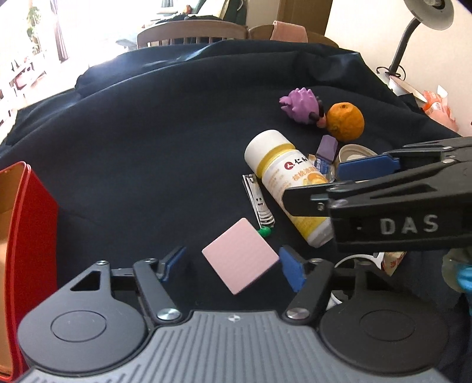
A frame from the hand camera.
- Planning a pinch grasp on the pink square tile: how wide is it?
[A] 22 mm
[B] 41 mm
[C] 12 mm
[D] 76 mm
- [B]
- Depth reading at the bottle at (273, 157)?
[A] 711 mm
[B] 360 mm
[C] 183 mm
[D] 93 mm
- [C]
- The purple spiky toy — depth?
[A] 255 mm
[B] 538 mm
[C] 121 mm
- [A]
